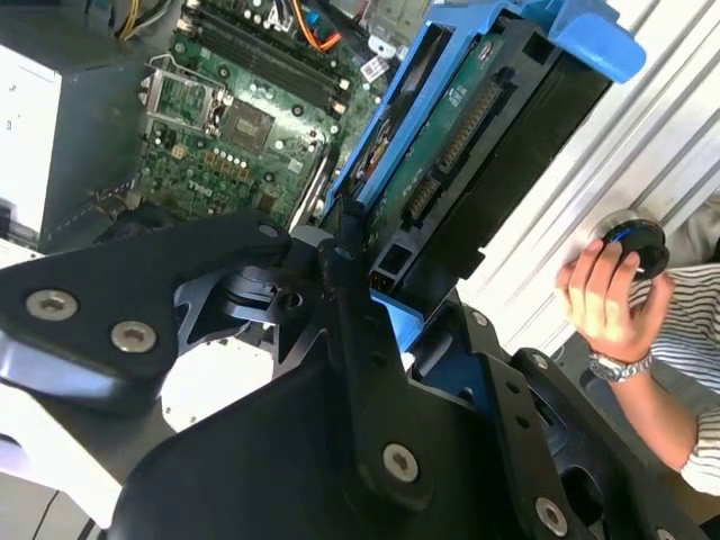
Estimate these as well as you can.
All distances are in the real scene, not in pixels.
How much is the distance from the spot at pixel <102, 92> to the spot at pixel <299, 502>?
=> 0.378m
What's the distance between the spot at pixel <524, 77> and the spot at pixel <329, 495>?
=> 0.097m
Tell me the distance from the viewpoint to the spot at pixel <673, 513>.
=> 0.086m
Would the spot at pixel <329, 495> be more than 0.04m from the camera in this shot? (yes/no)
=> yes
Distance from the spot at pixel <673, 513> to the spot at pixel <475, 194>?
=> 0.080m
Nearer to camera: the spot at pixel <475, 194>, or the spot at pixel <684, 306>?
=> the spot at pixel <475, 194>
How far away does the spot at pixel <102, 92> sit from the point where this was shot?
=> 0.342m
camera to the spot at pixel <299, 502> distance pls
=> 0.062m
